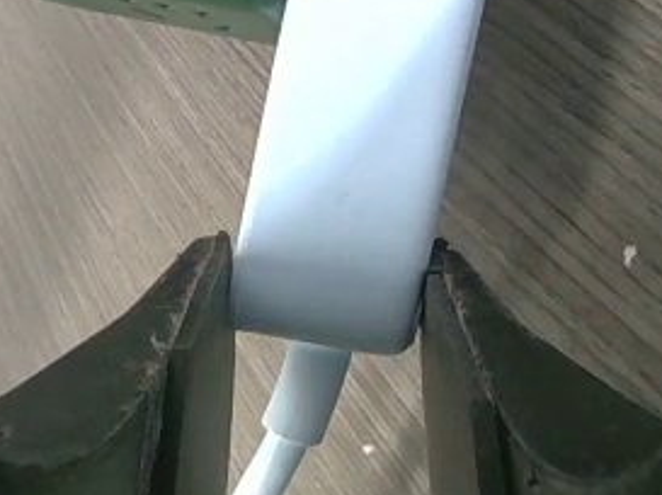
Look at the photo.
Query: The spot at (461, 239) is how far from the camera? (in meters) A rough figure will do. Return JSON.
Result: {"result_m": 0.18}
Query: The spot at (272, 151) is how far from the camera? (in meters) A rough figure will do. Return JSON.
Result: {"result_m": 0.13}
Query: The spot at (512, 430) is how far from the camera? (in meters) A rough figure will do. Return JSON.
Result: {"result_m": 0.08}
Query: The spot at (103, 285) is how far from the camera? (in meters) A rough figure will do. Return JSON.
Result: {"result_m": 0.29}
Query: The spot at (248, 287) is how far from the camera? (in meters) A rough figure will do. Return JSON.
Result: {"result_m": 0.13}
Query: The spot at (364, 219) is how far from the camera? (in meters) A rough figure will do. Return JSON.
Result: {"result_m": 0.13}
